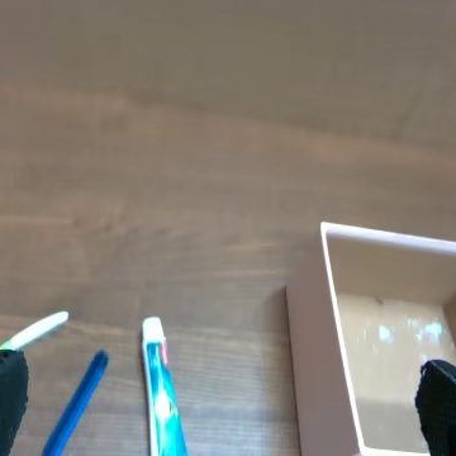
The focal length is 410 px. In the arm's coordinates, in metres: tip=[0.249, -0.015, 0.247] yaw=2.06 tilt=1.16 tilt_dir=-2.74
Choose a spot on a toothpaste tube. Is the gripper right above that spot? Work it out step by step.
Toothpaste tube: pixel (166, 436)
Going straight down, the gripper lands: below the picture
Offset right in the picture: about 0.009 m
Offset up in the picture: about 0.043 m
Picture right, in the arm's axes = (cos(yaw), sin(yaw)) = (cos(2.06), sin(2.06)) = (-0.470, 0.883)
Picture up, in the arm's axes = (-sin(yaw), cos(yaw)) = (-0.883, -0.470)
Move = offset right * picture right + offset up * picture up = 0.009 * (-0.470, 0.883) + 0.043 * (-0.883, -0.470) = (-0.042, -0.012) m
Goal = tip + move = (0.249, -0.015) + (-0.042, -0.012) = (0.207, -0.027) m
Distance to move = sqrt((-0.042)^2 + (-0.012)^2) = 0.044 m
Lined up (within 0.02 m)? 0.044 >= 0.02, so no
